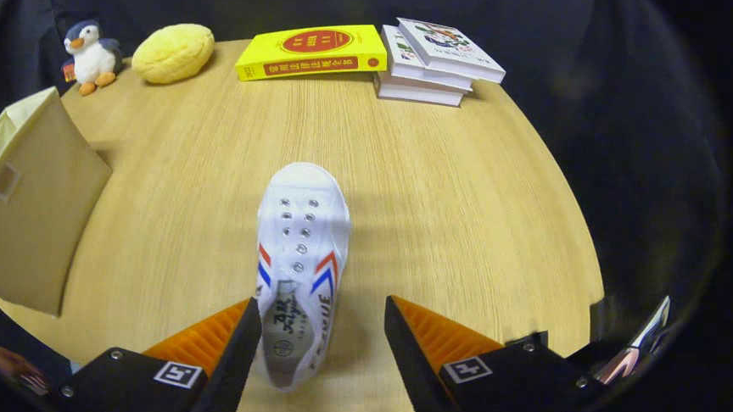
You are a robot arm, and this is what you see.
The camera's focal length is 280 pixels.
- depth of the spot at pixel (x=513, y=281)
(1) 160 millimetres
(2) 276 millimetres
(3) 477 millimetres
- 2
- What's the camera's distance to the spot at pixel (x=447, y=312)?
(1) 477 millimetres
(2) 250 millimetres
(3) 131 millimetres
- 2
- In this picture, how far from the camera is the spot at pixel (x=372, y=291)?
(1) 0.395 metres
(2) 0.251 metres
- 2
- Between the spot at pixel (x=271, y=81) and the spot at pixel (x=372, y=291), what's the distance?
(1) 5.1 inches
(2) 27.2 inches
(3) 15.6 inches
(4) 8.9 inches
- 3
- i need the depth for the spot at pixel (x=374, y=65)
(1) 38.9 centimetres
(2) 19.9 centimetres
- 1
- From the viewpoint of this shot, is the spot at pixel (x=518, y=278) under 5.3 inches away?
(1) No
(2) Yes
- 1
